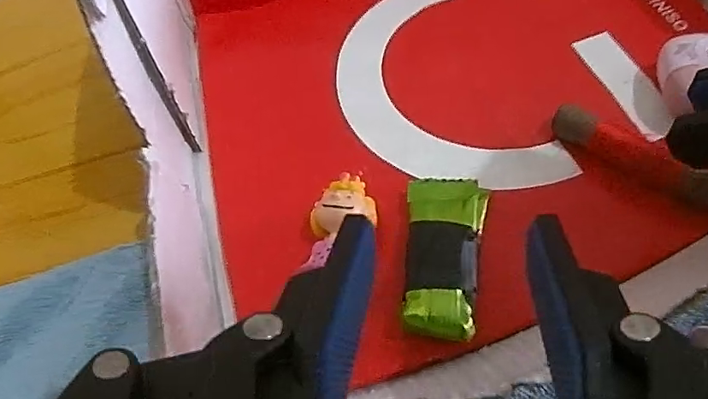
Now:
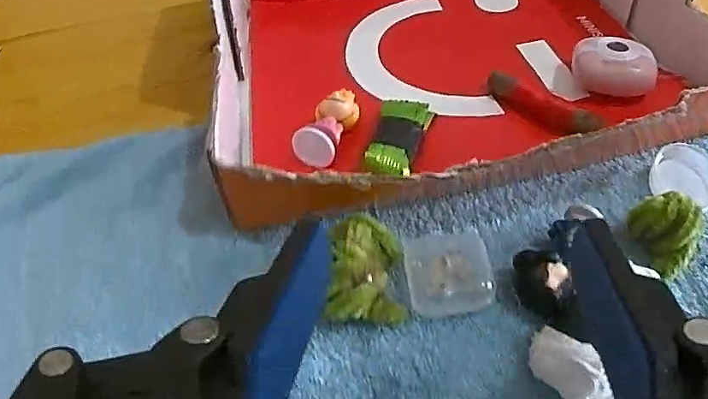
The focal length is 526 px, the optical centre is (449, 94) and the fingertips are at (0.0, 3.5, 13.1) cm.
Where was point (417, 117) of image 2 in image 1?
[467, 215]
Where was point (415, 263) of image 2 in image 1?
out of view
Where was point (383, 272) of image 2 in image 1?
out of view
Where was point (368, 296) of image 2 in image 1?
out of view
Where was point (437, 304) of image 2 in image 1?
out of view
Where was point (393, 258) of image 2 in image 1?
out of view
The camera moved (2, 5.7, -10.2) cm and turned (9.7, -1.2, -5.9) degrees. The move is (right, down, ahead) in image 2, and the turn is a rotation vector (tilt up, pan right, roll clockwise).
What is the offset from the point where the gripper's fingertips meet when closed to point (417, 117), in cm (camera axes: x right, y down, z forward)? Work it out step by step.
Match in image 1: (467, 215)
Lens distortion: small
With the camera's turn undone = (467, 215) rotated by (-9.7, 1.2, 5.9) degrees = (461, 315)
Parallax in y = 315 - 117 = 198 px
Pixels from centre = 315 - 94 = 221 px
Depth = (focal length * move down - pixels from centre * move ahead) / parallax = (526 * 5.7 - 221 * (-10.2)) / 198 = (2998.2 - (-2254.2)) / 198 = 5252.4 / 198 = 26.5 cm
Right of the camera = (x - centre x) * depth / focal length = (417 - 449) * 26.5 / 526 = -1.6 cm
Down from the camera = (y - centre y) * depth / focal length = (117 - 94) * 26.5 / 526 = 1.2 cm
Offset = (right, down, depth) - fingertips = (-1.6, 1.2, 26.5) - (0.0, 3.5, 13.1) = (-1.6, -2.3, 13.4) cm
Between the fingers? no
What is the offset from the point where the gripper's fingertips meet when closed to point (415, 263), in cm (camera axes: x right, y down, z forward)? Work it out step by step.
Match in image 1: out of view, so can't triangulate
Depth by eye ≈ 20.9 cm
Right of the camera ≈ -1.4 cm
Down from the camera ≈ 7.0 cm
Offset = (right, down, depth) - fingertips = (-1.4, 7.0, 20.9) - (0.0, 3.5, 13.1) = (-1.4, 3.5, 7.8) cm
Between the fingers? no
